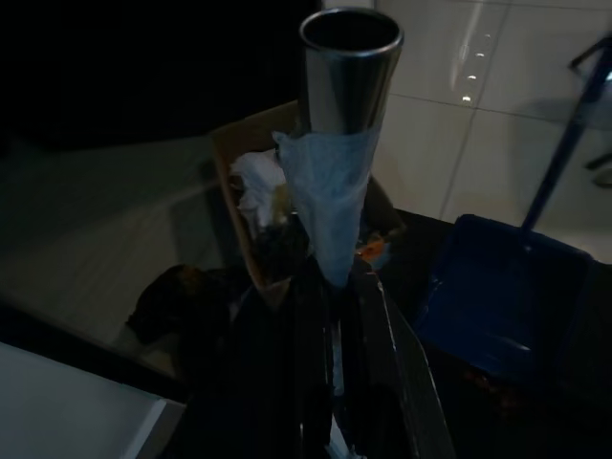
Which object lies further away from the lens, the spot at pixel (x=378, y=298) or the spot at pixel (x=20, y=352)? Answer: The spot at pixel (x=20, y=352).
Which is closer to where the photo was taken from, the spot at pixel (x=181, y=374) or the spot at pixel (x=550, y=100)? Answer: The spot at pixel (x=181, y=374).
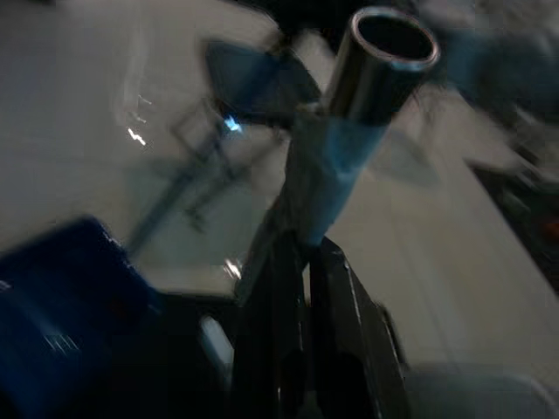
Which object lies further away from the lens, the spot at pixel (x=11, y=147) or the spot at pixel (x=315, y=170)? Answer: The spot at pixel (x=11, y=147).
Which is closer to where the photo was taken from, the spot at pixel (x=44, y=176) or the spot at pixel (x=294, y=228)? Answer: The spot at pixel (x=294, y=228).
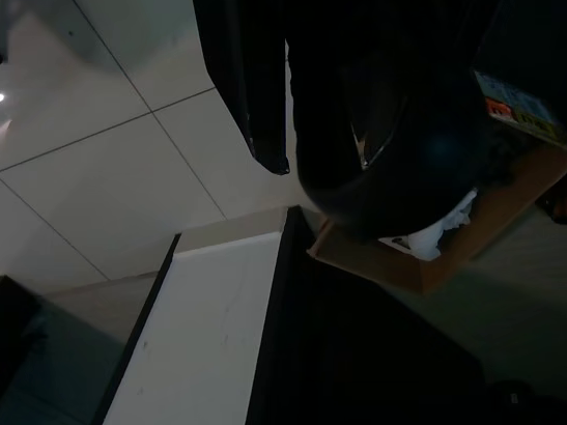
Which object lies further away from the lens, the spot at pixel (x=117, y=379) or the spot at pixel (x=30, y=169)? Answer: The spot at pixel (x=30, y=169).
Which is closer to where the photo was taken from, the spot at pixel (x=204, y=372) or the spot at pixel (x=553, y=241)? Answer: The spot at pixel (x=204, y=372).
